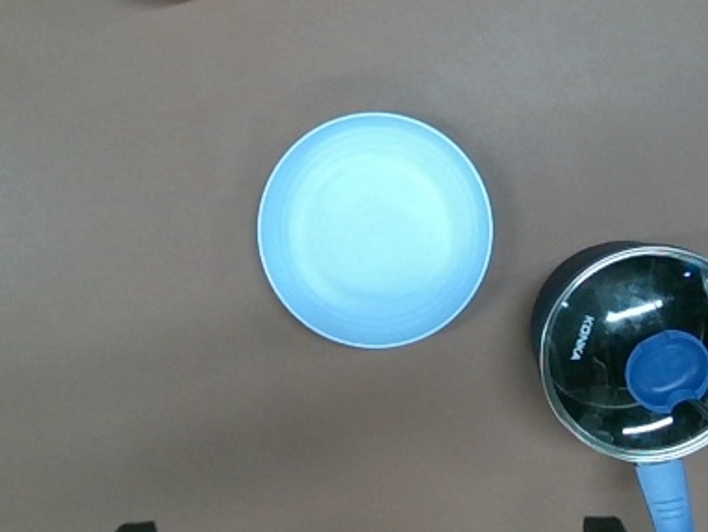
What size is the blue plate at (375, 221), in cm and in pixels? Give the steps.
Real size ≈ 20.0 cm
Opposite edges: (258, 230), (492, 230)
Apparent size = 492 − 258 = 234 px
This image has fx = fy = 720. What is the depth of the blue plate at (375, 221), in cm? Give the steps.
Distance = focal length × real size ÷ apparent size = 720 × 20.0 ÷ 234 = 61.5 cm
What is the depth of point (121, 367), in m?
0.649
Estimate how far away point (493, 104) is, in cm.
62.0
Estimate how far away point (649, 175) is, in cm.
62.4
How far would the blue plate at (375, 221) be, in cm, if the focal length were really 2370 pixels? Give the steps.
Distance = focal length × real size ÷ apparent size = 2370 × 20.0 ÷ 234 = 202.6 cm
